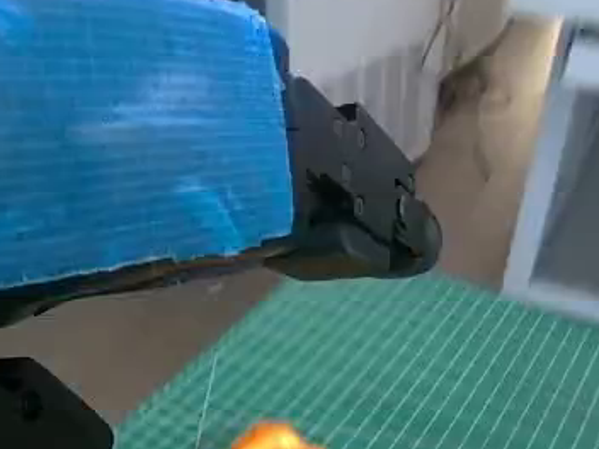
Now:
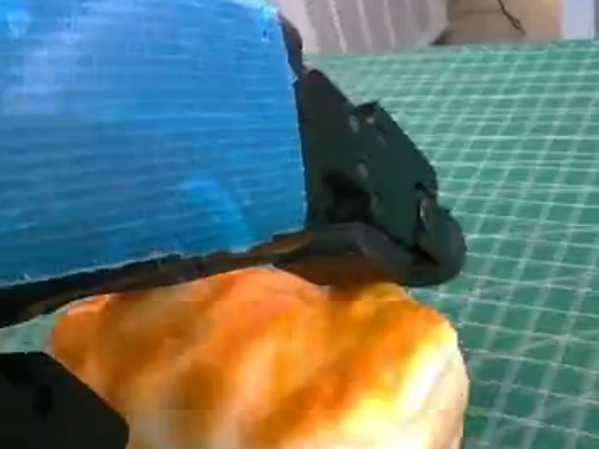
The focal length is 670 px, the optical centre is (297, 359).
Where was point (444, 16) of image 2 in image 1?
[426, 144]
